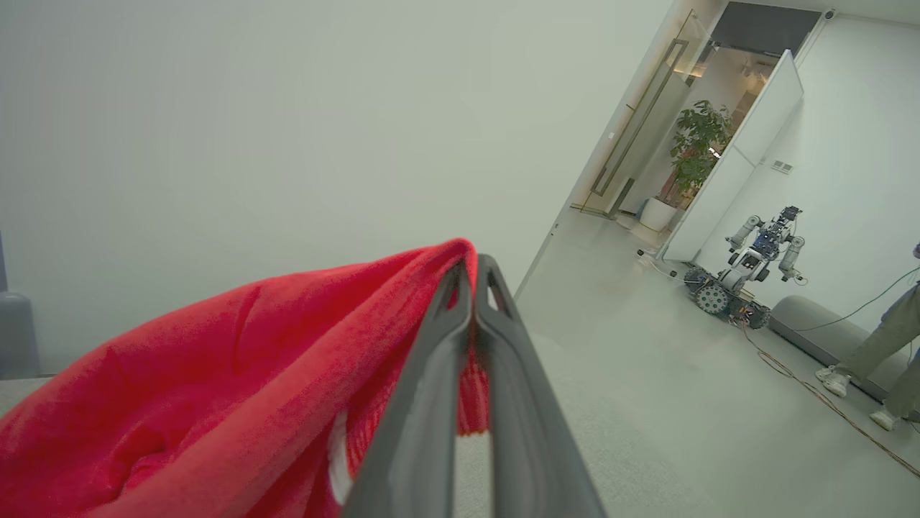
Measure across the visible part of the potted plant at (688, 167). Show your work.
True size ~ 123.9 cm
Edges: (667, 224), (712, 106)
Size in the image = sqrt((712 - 667)**2 + (224 - 106)**2) = 126 px
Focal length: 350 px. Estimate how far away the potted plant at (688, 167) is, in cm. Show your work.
Distance = focal length * true size / size in the image = 350 * 123.9 / 126 = 344.2 cm
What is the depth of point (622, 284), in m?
2.296
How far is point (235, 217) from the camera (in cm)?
51.7
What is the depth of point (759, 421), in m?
1.458
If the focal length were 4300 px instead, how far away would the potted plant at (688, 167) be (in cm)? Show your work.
Distance = focal length * true size / size in the image = 4300 * 123.9 / 126 = 4228.3 cm
